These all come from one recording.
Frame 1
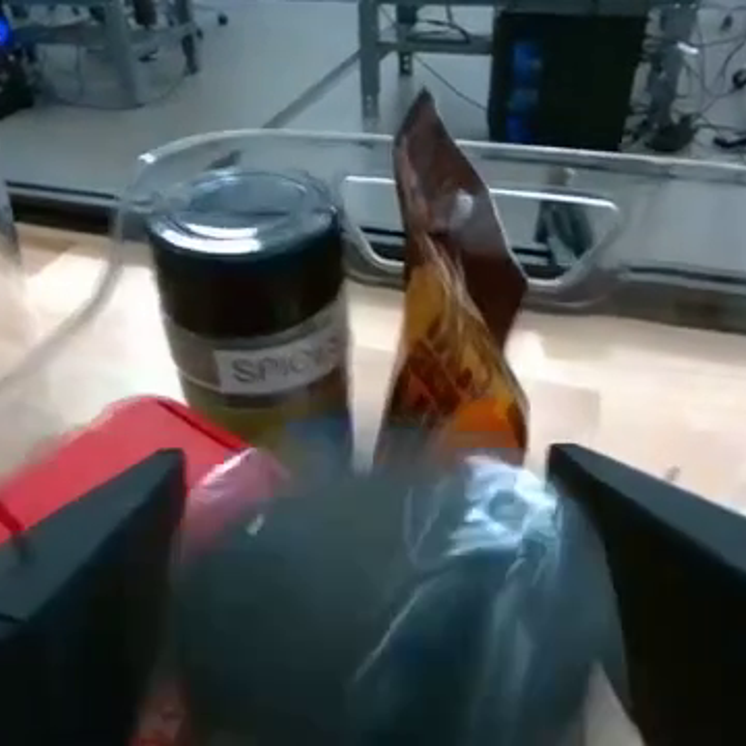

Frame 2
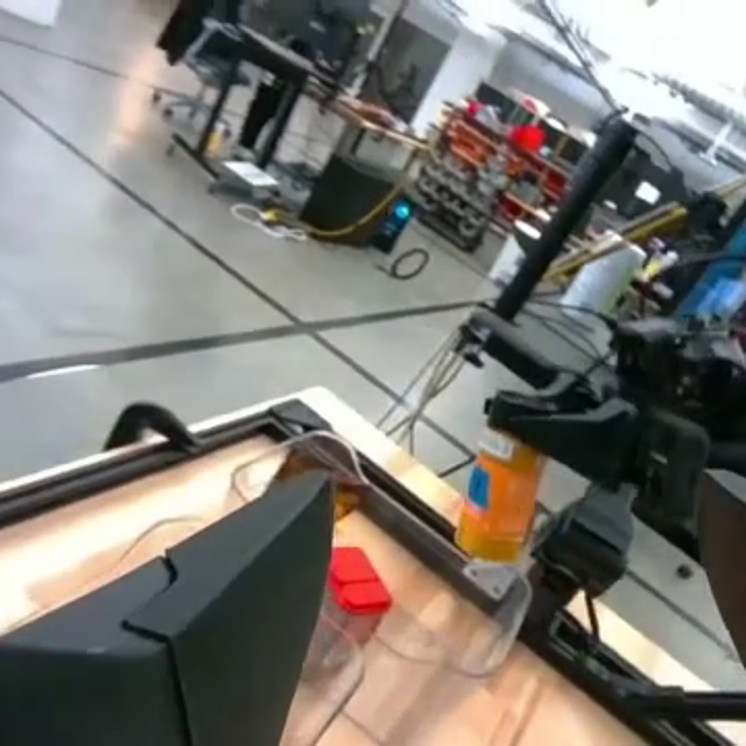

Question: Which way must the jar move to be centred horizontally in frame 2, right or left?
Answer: Left

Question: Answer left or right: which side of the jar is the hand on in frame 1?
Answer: Right

